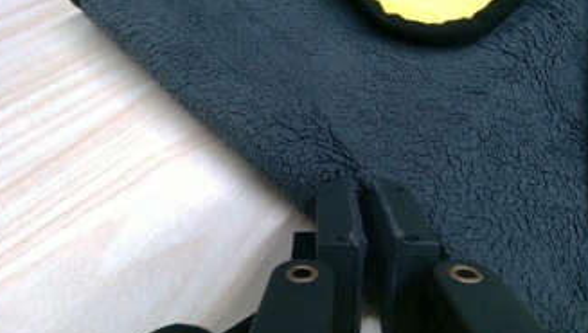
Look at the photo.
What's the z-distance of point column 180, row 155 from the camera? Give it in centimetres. 12.7cm.
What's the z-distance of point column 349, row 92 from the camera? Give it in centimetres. 12.2cm.
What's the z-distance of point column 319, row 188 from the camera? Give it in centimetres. 9.5cm.
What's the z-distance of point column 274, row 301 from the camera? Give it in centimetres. 6.2cm.
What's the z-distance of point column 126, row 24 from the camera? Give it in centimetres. 11.5cm.
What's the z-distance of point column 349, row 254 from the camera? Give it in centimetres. 7.3cm.
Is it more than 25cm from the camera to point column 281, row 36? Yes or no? No.
